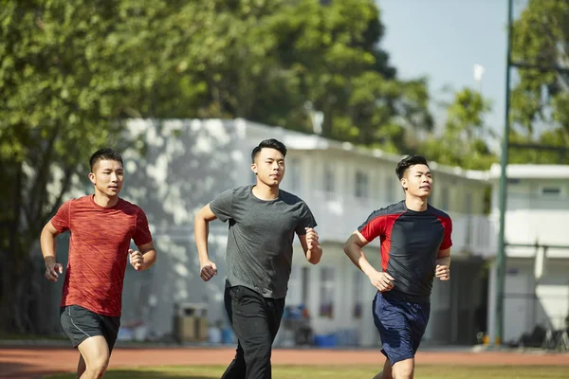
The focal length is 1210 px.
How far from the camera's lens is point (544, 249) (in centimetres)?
3809

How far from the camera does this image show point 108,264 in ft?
30.3

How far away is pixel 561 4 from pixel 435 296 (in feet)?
56.7

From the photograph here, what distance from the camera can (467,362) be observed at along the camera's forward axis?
2580cm

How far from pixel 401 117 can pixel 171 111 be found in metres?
31.4

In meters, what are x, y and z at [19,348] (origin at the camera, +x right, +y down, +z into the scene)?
(-5.88, 3.52, 26.92)

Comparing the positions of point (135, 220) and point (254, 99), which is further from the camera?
point (254, 99)

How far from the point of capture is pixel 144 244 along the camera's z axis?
9.62 m

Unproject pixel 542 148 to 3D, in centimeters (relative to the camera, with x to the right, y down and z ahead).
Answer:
(776, -124, 3644)

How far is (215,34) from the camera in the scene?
37844 millimetres

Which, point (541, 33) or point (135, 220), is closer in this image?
point (135, 220)

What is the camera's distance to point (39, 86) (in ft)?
102

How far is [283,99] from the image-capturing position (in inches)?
2511

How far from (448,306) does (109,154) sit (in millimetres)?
44335

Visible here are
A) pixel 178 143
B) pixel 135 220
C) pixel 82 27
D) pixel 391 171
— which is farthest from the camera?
pixel 391 171

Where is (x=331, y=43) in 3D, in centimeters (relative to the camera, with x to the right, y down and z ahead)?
(262, -819, 6781)

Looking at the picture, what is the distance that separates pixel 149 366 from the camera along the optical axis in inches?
841

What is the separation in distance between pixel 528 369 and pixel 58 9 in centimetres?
1626

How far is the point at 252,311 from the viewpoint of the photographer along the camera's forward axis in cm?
927

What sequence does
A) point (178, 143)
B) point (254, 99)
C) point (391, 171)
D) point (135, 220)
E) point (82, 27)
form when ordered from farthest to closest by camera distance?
1. point (254, 99)
2. point (391, 171)
3. point (178, 143)
4. point (82, 27)
5. point (135, 220)

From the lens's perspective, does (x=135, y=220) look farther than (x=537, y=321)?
No

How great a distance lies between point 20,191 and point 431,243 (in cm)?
2686

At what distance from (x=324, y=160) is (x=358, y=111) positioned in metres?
25.9
